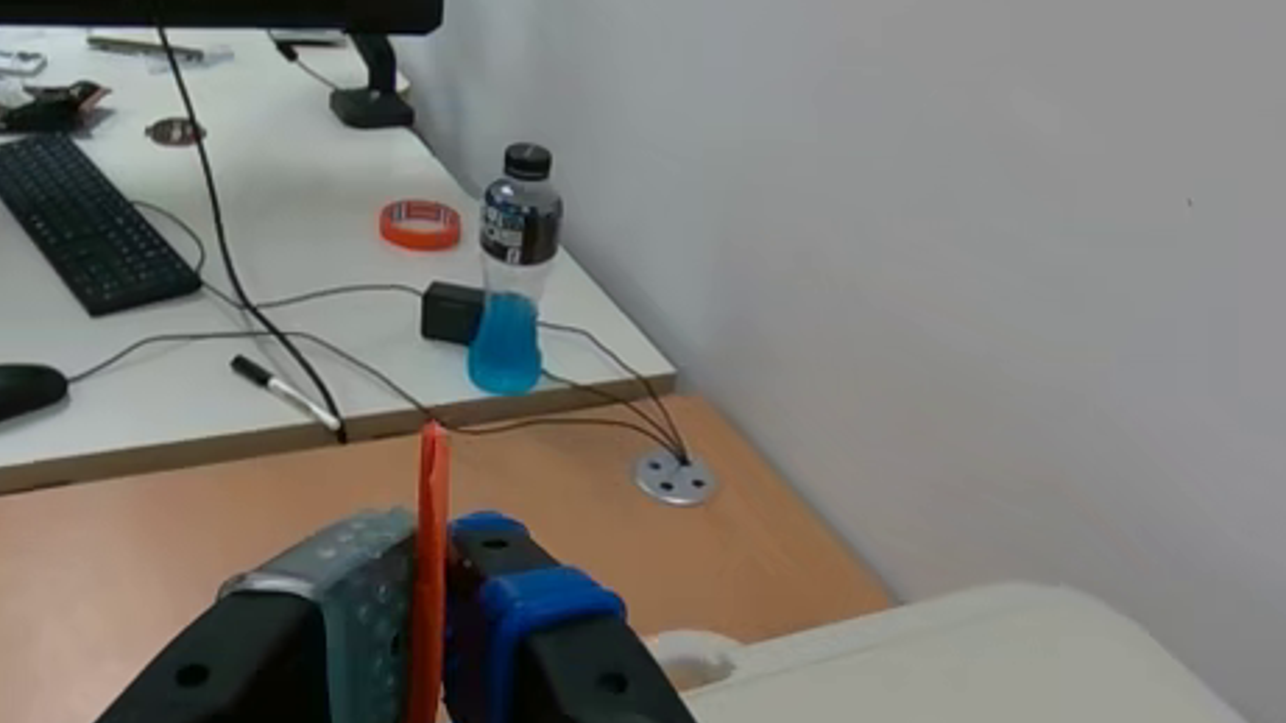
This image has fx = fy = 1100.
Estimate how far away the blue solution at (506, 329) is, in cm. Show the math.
Physical span: about 9.3 cm
Edge pixels: (506, 294), (506, 394)
Apparent span = 394 - 294 = 100 px
Distance = focal length * physical span / apparent span = 1100 * 9.3 / 100 = 102.3 cm
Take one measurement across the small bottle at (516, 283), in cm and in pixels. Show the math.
Physical span: about 22.4 cm
Edge pixels: (506, 390), (529, 146)
Apparent span = sqrt((529 - 506)^2 + (390 - 146)^2) = 245 px
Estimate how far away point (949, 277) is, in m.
0.77
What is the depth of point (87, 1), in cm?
113.7
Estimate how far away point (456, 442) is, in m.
0.97
